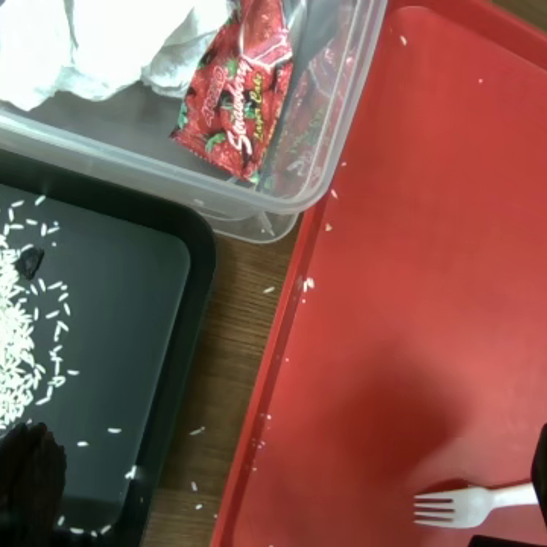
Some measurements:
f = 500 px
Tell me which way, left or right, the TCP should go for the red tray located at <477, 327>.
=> Right, I think.
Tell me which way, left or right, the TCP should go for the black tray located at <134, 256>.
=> Left, I think.
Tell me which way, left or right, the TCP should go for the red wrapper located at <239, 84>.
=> Left, I think.
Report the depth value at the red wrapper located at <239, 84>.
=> Approximately 10.7 inches.
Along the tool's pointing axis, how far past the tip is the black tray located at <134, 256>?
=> Still 6.8 inches.
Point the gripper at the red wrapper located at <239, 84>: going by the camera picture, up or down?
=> I'd say up.
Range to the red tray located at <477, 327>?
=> 13.0 inches.
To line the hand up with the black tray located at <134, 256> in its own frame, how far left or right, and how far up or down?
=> It's 3.5 inches left and 1.4 inches down in the gripper's frame.
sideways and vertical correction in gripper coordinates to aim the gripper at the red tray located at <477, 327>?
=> To center the red tray located at <477, 327> on the tool axis, the gripper moves 4.7 inches right and 4.1 inches down.
